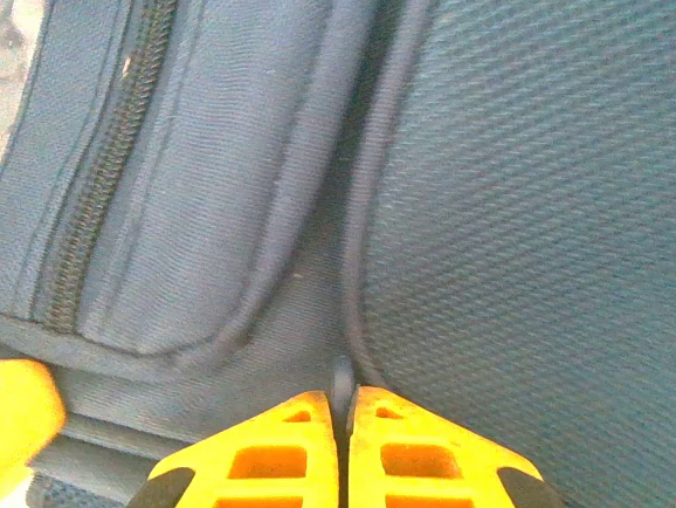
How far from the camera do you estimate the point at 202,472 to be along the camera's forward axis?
0.209 ft

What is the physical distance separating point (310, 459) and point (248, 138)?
61 mm

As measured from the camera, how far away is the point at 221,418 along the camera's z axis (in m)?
0.10

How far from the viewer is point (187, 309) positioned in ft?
0.32

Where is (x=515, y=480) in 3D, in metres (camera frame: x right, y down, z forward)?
(0.024, 0.031, 0.061)

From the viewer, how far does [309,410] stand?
83mm

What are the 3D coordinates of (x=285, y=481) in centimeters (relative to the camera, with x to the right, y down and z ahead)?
(-0.7, 3.1, 6.1)

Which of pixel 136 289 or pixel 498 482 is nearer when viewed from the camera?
pixel 498 482

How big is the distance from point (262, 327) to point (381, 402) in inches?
1.27

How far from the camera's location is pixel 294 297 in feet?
0.33

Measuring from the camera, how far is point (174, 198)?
9.9 cm

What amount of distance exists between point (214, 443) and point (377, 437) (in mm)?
25

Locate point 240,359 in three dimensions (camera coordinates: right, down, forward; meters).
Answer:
(-0.022, 0.024, 0.103)

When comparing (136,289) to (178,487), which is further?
(136,289)

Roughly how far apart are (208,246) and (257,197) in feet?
0.05

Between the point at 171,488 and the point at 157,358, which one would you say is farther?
the point at 157,358

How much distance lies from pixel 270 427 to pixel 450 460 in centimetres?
2.9

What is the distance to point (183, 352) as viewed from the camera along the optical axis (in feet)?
0.33

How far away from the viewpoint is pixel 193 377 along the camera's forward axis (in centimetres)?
10.3

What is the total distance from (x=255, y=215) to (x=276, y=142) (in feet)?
0.05

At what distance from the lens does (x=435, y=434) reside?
0.07m
